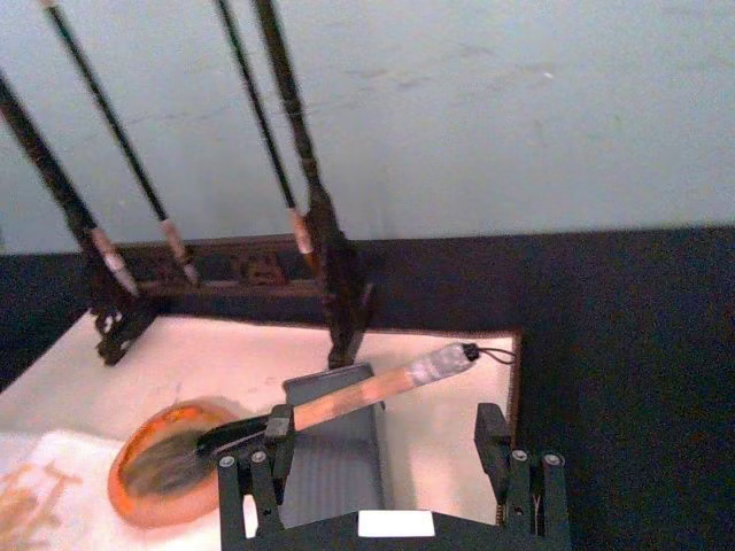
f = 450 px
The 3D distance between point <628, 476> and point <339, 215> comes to 38cm.
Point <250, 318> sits 46cm from the camera.
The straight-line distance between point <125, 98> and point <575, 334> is 53cm.
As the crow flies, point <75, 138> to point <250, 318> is 36cm.
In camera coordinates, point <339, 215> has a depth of 53cm.
